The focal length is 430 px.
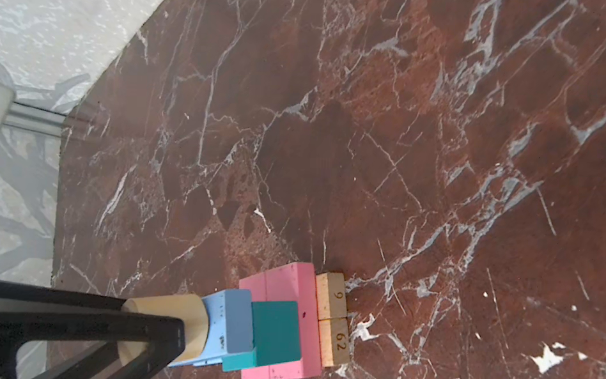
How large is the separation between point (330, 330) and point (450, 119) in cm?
12.8

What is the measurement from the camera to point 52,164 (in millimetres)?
842

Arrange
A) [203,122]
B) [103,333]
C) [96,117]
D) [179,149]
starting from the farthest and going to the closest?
[96,117] → [179,149] → [203,122] → [103,333]

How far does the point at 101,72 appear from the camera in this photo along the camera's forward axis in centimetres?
74.2

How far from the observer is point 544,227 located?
0.565 feet

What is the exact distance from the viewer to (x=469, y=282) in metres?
0.196

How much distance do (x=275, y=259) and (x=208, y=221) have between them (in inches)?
4.00

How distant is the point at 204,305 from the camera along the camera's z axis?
230 millimetres

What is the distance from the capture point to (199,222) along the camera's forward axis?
408 mm

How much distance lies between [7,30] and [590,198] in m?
0.719

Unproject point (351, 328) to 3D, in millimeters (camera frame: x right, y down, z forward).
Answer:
(30, 77, 251)

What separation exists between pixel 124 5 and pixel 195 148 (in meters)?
0.279

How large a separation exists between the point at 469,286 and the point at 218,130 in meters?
0.274

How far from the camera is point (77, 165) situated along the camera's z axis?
69.6 cm

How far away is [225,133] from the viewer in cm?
39.7

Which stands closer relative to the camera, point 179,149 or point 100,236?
point 179,149

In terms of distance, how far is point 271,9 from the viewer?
1.217 feet

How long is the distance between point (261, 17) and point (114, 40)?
0.369 m

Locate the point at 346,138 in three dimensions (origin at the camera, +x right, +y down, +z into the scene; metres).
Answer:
(0.030, -0.030, 0.279)

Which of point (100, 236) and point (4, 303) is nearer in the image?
point (4, 303)

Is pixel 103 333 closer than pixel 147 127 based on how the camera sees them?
Yes

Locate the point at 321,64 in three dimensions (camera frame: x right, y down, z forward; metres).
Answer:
(0.016, -0.081, 0.311)

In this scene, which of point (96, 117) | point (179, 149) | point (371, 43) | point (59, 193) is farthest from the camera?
point (59, 193)
